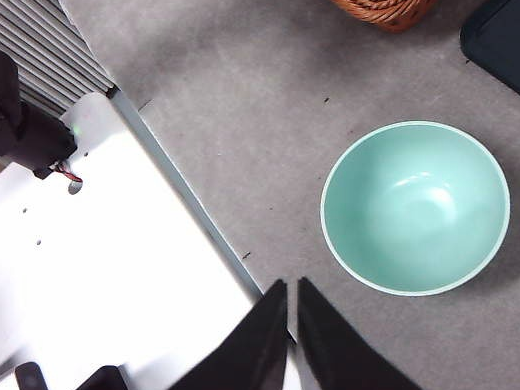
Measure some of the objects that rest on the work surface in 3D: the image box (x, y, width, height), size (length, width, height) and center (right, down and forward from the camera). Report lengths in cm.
1. mint green bowl: [321, 121, 189, 175], [11.6, 11.4, 5.7], [10.8, 1.3, 31.2] cm

